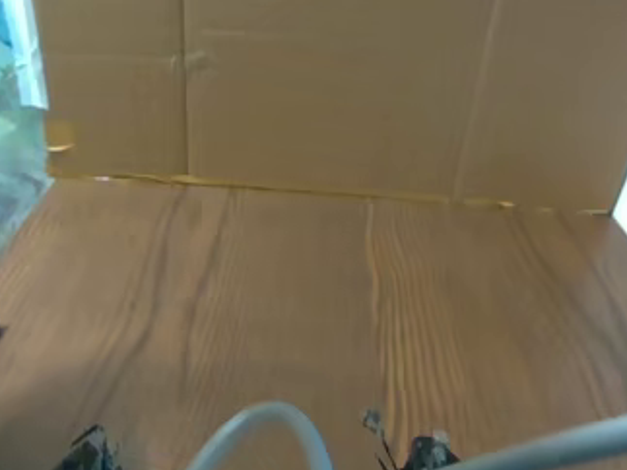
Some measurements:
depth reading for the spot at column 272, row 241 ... 0.808 m.
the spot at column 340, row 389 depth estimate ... 0.589 m.
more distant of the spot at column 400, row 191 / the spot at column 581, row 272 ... The spot at column 400, row 191.
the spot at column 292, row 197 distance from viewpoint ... 0.920 m.
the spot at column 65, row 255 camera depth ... 0.745 m.
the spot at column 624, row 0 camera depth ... 0.801 m.
